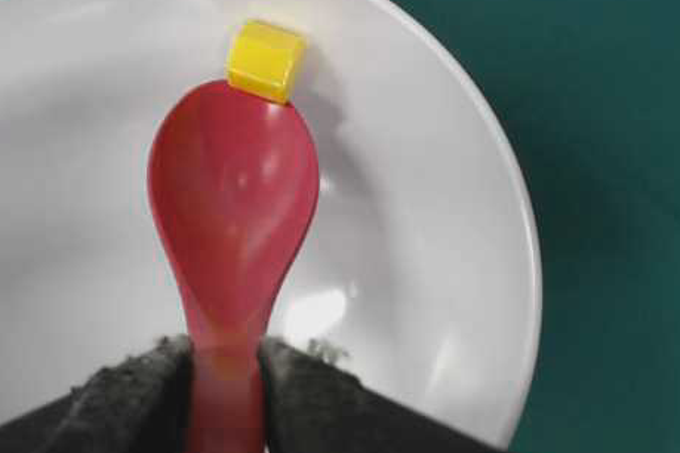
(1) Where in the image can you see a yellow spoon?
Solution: yellow spoon not found
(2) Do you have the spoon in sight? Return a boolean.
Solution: true
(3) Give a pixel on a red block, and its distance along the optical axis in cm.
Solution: not visible
